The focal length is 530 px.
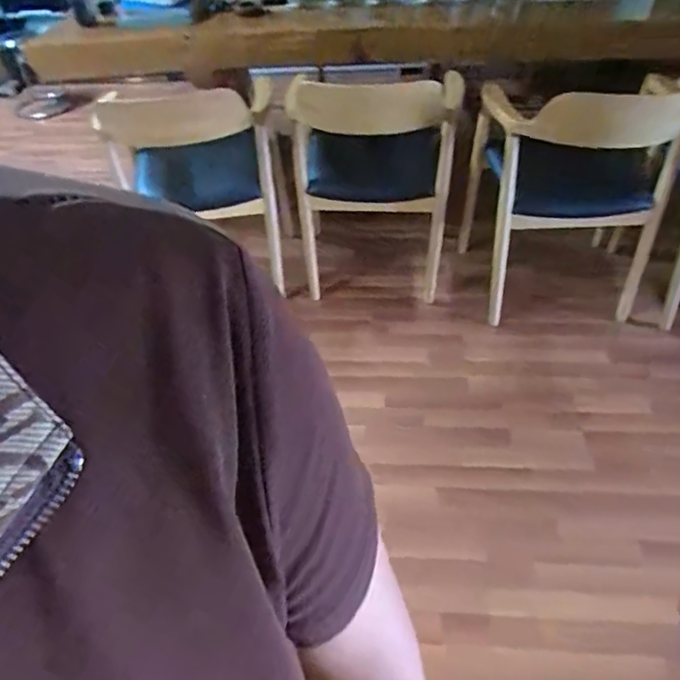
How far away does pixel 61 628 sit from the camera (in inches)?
5.61

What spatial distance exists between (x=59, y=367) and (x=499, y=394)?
5.467 ft

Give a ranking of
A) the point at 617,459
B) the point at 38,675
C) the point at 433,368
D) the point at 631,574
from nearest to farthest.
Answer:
the point at 38,675 < the point at 631,574 < the point at 617,459 < the point at 433,368

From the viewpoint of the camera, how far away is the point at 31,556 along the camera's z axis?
14.2 cm

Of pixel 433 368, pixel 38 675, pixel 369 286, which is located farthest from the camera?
pixel 369 286

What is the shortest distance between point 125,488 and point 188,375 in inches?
1.44

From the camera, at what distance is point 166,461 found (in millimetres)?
154

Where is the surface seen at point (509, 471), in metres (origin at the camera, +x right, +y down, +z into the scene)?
(0.465, 0.361, 1.441)

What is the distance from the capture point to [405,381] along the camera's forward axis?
1670 millimetres

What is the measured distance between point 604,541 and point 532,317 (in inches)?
31.40

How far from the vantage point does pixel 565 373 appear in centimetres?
168.2

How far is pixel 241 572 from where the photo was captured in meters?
0.163

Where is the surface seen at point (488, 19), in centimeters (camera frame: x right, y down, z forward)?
(59.6, -128.3, 210.6)

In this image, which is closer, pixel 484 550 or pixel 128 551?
pixel 128 551

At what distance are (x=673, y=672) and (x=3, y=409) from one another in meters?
1.389

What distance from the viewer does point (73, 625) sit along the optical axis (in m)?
0.144

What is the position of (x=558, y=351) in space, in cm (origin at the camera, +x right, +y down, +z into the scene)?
(71.9, 3.9, 172.8)

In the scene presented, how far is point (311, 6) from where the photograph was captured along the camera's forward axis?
192.0cm

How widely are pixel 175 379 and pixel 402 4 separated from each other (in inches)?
86.92

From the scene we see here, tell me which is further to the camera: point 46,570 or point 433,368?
point 433,368

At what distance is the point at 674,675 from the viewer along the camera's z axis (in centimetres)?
107.8

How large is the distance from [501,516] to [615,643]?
1.137 ft
